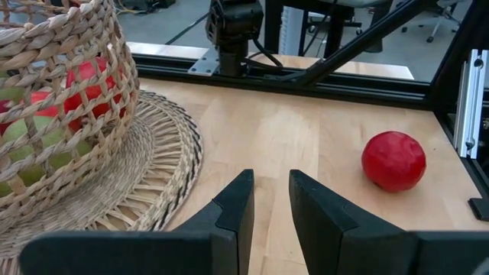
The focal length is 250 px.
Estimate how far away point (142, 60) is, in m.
0.538
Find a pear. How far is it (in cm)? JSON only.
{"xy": [31, 174], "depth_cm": 19.5}
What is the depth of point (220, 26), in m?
0.405
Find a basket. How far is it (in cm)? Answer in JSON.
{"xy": [66, 62], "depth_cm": 18.4}
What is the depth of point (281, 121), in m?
0.390
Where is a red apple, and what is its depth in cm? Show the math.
Location: (393, 156)
Edges: (376, 184), (411, 137)
Size in pixels = sqrt((411 - 376)^2 + (184 - 137)^2) = 59 px
True size: about 6.3 cm
Distance from the camera = focal length * true size / size in pixels = 250 * 6.3 / 59 = 26.7 cm
